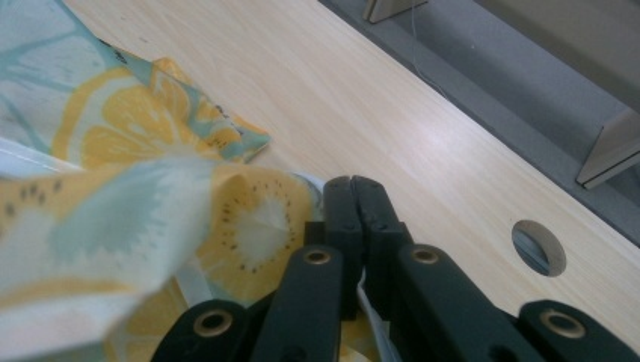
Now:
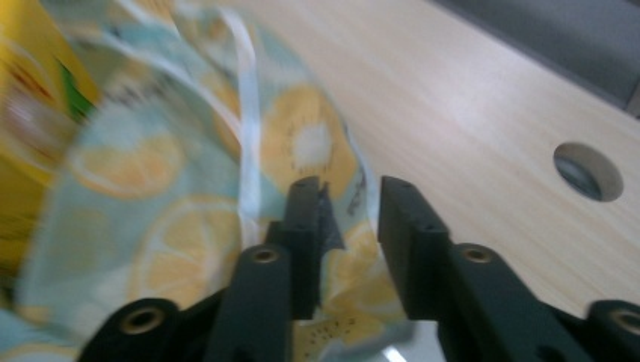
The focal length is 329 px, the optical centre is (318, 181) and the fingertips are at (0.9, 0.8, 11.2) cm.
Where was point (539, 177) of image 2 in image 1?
[499, 250]
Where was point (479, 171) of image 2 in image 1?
[448, 240]
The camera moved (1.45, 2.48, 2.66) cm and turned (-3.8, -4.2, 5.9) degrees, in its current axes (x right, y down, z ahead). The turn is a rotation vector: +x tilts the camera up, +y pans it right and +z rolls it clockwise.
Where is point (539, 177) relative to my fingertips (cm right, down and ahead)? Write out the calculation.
Match in image 1: (499, 250)
Lens distortion: small
With the camera's turn undone = (499, 250) rotated by (3.8, 4.2, -5.9) degrees = (535, 209)
Shift in y = 209 - 177 = 32 px
Pixels from centre = 209 - 181 = 28 px
Depth = (focal length · move down - pixels from centre · move ahead) / shift = (329 · 2.48 - 28 · 2.66) / 32 = (815.92 - 74.48) / 32 = 741.44 / 32 = 23.2 cm
Right of the camera ≈ 15.8 cm
Down from the camera ≈ -0.3 cm
Offset = (right, down, depth) - fingertips = (15.8, -0.3, 23.2) - (0.9, 0.8, 11.2) = (14.9, -1.1, 12.0) cm
Between the fingers? no
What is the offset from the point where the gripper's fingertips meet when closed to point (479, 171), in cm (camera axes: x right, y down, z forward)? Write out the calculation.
Match in image 1: (448, 240)
Lens distortion: small
With the camera's turn undone = (448, 240) rotated by (3.8, 4.2, -5.9) degrees = (480, 204)
Shift in y = 204 - 171 = 33 px
Pixels from centre = 204 - 181 = 23 px
Depth = (focal length · move down - pixels from centre · move ahead) / shift = (329 · 2.48 - 23 · 2.66) / 33 = (815.92 - 61.18) / 33 = 754.74 / 33 = 22.9 cm
Right of the camera = (x - centre x) · depth / focal length = (479 - 318) · 22.9 / 329 = 11.2 cm
Down from the camera = (y - centre y) · depth / focal length = (171 - 181) · 22.9 / 329 = -0.7 cm
Offset = (right, down, depth) - fingertips = (11.2, -0.7, 22.9) - (0.9, 0.8, 11.2) = (10.3, -1.5, 11.7) cm
Between the fingers? no
